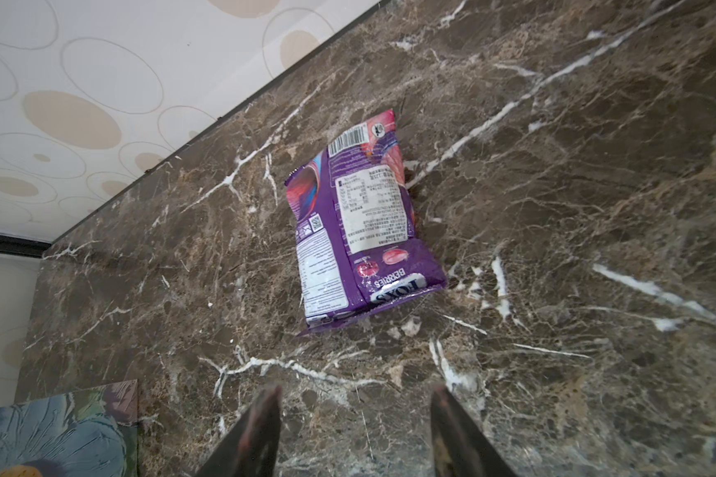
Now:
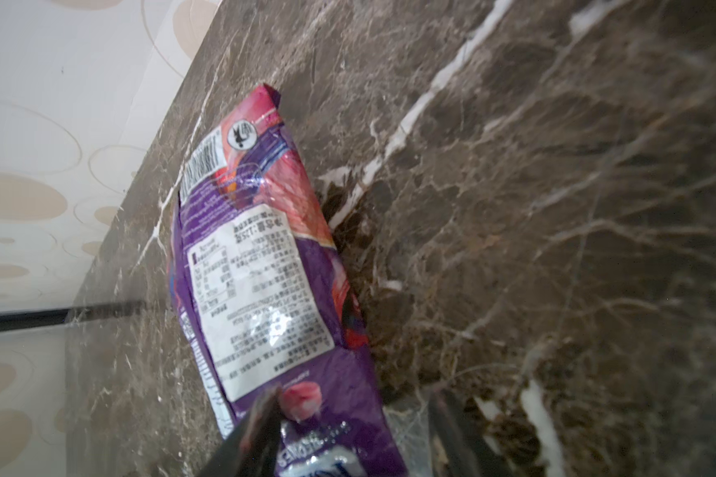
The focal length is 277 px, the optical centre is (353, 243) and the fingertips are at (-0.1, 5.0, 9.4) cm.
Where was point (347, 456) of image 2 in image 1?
[418, 276]
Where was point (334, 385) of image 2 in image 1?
[412, 250]
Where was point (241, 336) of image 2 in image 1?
[369, 221]
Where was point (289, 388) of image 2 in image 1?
[388, 250]
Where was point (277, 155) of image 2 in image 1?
[392, 144]
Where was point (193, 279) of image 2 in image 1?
[338, 193]
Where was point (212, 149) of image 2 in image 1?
[360, 132]
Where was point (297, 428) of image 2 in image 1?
[391, 267]
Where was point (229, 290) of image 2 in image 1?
[364, 200]
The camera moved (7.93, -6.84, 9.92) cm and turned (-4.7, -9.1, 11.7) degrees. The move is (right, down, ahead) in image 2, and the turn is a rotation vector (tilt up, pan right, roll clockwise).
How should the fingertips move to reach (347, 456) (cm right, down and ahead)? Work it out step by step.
Same point in image 1: (418, 276)
Lens distortion: small
Corrected for the turn = (418, 276) rotated by (4.7, 9.1, -11.7) degrees = (469, 235)
Disparity in y = 235 - 456 = -221 px
Pixels from centre = 235 - 243 = -8 px
Depth = (focal length · move down - pixels from centre · move ahead) / disparity = (277 · (-6.84) - (-8) · 9.92) / (-221) = (-1894.68 - (-79.36)) / (-221) = -1815.32 / (-221) = 8.2 cm
Right of the camera ≈ -0.2 cm
Down from the camera ≈ 5.9 cm
Offset = (right, down, depth) - fingertips = (-0.2, 5.9, 8.2) - (-0.1, 5.0, 9.4) = (-0.1, 0.9, -1.2) cm
Between the fingers? yes
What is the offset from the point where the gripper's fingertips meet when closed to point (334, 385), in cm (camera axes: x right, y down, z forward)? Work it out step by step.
Same point in image 1: (412, 250)
Lens distortion: small
Corrected for the turn = (412, 250) rotated by (4.7, 9.1, -11.7) degrees = (458, 210)
Disparity in y = 210 - 385 = -175 px
Pixels from centre = 210 - 243 = -33 px
Depth = (focal length · move down - pixels from centre · move ahead) / disparity = (277 · (-6.84) - (-33) · 9.92) / (-175) = (-1894.68 - (-327.36)) / (-175) = -1567.32 / (-175) = 9.0 cm
Right of the camera ≈ -0.6 cm
Down from the camera ≈ 4.3 cm
Offset = (right, down, depth) - fingertips = (-0.6, 4.3, 9.0) - (-0.1, 5.0, 9.4) = (-0.5, -0.7, -0.4) cm
Between the fingers? yes
